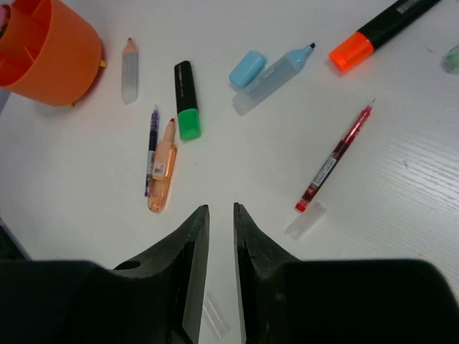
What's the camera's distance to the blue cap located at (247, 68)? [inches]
12.1
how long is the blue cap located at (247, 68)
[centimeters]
4.4
